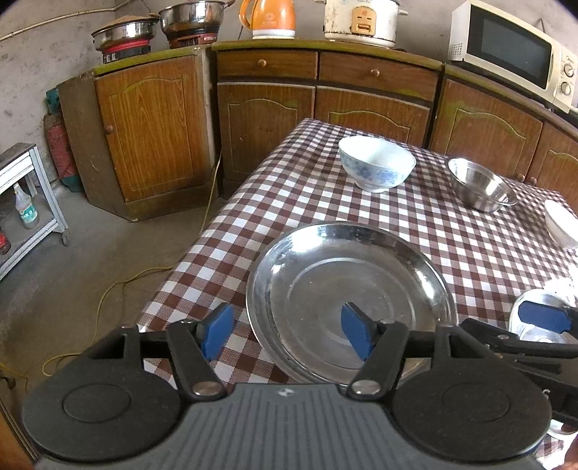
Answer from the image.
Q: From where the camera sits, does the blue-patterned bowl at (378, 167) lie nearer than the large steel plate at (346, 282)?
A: No.
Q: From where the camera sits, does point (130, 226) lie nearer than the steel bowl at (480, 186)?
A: No.
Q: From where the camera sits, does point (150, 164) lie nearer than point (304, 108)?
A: No.
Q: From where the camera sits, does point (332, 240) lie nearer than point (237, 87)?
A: Yes.
